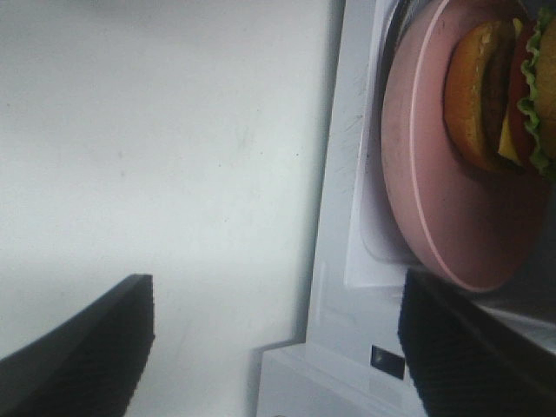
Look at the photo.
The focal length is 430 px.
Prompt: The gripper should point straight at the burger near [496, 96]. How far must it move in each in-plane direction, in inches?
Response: Right: 5.6 inches and up: 1.2 inches.

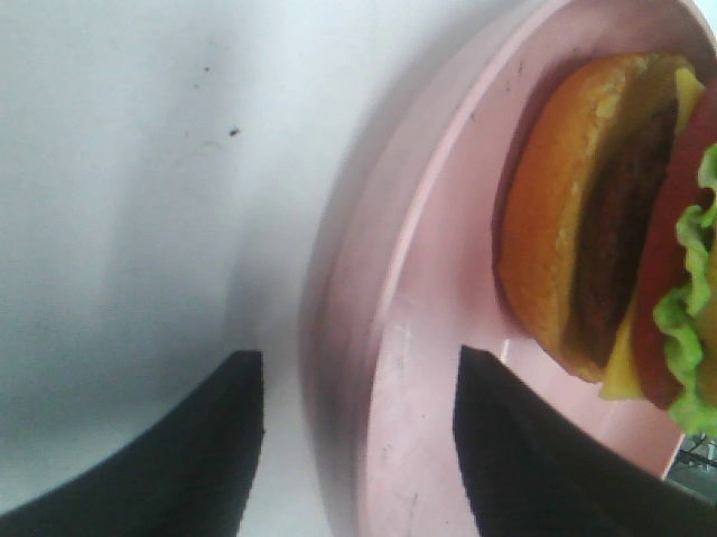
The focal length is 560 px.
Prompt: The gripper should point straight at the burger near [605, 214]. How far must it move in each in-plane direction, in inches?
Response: Right: 2.5 inches and up: 1.1 inches.

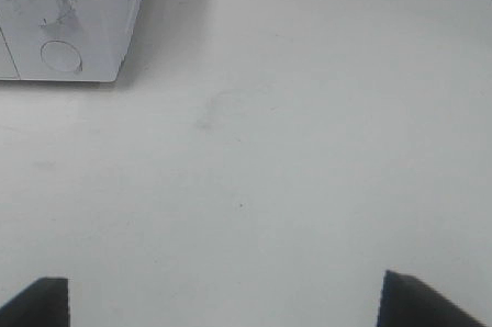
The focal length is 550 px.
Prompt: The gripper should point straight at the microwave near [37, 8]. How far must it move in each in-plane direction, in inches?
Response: Left: 5.6 inches and up: 1.5 inches.

